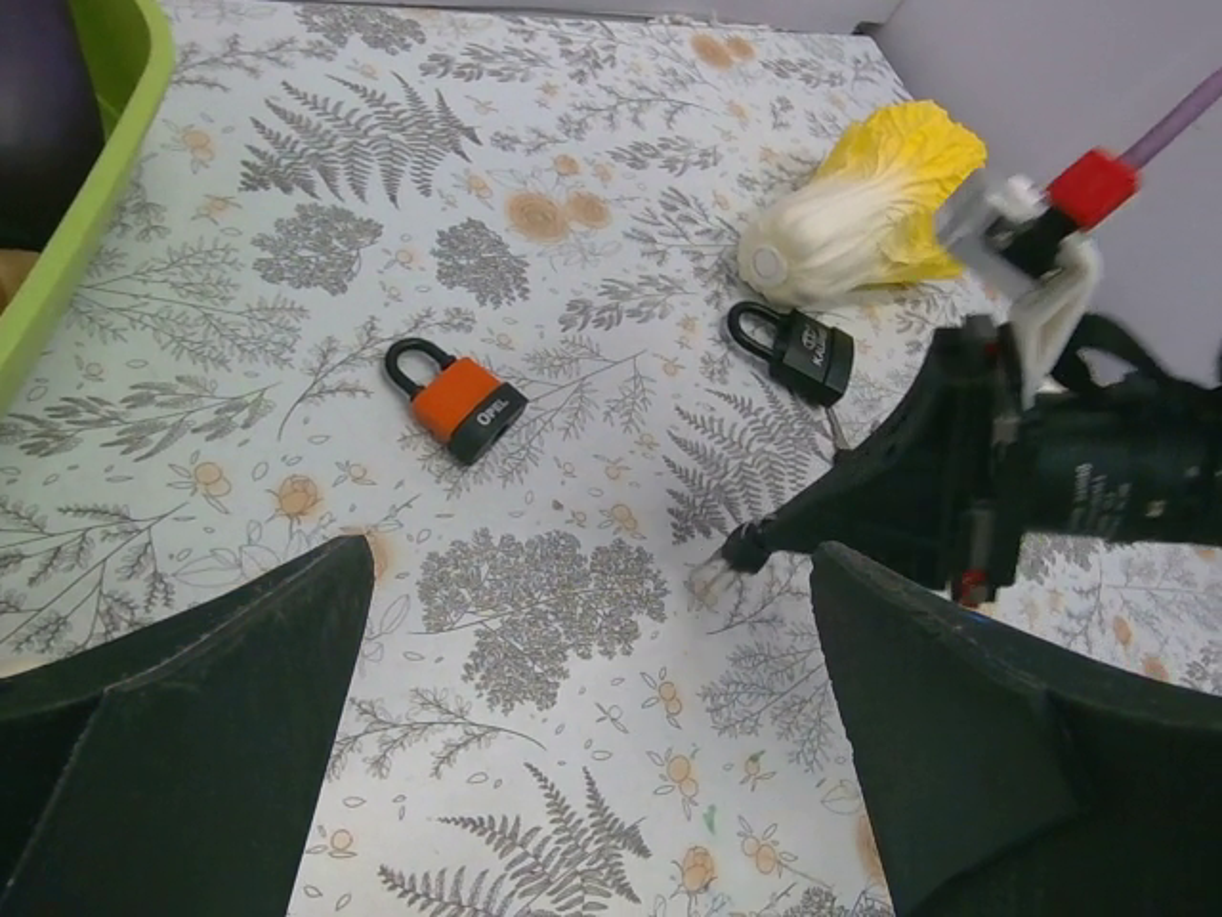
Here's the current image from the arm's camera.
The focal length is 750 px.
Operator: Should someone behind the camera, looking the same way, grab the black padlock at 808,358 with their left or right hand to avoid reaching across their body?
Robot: right
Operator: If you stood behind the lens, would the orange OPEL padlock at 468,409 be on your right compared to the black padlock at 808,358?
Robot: no
